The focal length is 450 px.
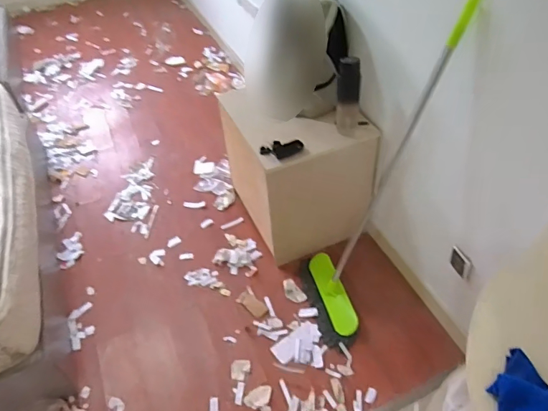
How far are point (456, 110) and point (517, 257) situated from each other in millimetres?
416

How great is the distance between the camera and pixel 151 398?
1.555 meters

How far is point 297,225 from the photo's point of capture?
1.770 m

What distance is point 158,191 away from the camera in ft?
7.663

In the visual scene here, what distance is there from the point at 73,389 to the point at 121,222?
80.4cm

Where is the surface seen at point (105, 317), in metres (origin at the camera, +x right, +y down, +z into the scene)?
(-0.666, 0.445, 1.814)

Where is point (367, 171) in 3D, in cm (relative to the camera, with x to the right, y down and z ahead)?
(36.5, -13.4, 172.0)

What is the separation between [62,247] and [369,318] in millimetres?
1399

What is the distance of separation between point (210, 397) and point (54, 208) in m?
1.299

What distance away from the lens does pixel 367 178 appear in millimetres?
1750

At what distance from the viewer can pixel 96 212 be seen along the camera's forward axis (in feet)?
7.420

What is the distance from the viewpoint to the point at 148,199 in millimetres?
2290

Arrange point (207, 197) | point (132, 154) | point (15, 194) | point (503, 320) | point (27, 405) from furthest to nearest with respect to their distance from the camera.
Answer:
point (132, 154) > point (207, 197) > point (15, 194) > point (27, 405) > point (503, 320)

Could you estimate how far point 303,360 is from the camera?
5.309 feet

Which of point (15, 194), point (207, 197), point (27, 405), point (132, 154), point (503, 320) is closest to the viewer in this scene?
point (503, 320)

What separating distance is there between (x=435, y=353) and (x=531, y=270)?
648mm

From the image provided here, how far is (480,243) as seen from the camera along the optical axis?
133.8 cm

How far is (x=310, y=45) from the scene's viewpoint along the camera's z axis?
1.626 m

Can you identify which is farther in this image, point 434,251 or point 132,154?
point 132,154

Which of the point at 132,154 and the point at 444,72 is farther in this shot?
the point at 132,154

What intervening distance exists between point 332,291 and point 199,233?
27.76 inches

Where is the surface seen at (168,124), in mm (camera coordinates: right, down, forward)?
(-624, -481, 2682)
